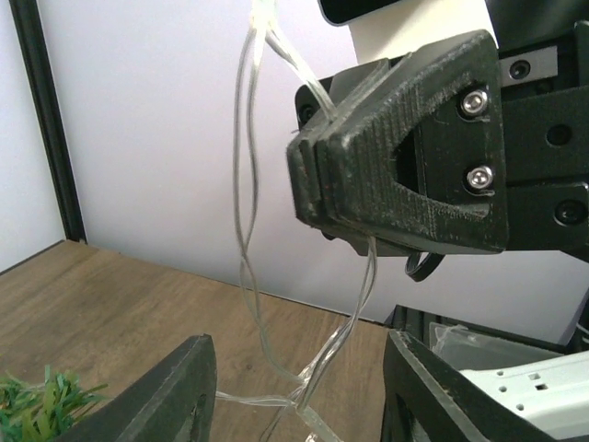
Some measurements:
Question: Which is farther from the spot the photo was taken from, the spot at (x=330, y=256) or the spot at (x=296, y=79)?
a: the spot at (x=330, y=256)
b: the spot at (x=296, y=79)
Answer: a

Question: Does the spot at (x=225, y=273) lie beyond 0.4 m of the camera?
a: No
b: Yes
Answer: b

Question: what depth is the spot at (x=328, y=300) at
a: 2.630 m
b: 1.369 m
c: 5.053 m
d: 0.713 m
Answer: d

